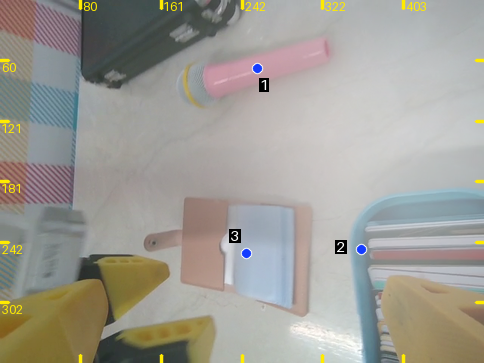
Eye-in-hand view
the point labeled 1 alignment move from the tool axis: 1 inch to the right and 2 inches up.
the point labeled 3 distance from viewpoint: 13 inches.
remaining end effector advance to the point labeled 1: 10 inches.
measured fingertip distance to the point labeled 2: 6 inches.
